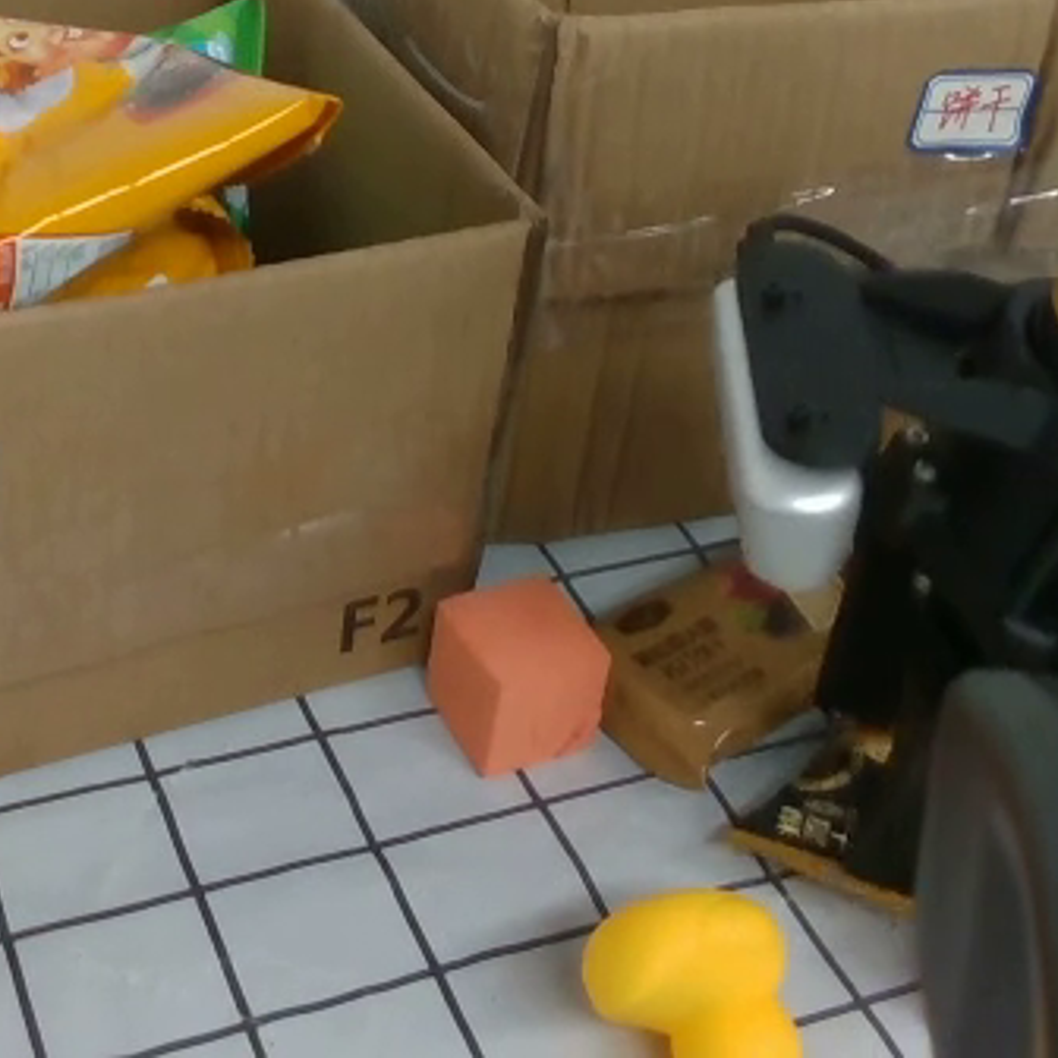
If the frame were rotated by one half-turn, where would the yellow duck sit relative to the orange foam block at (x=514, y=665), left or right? left
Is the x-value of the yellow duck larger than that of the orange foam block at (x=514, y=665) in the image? yes
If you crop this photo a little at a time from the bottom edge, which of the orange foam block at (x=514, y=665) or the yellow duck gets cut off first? the yellow duck
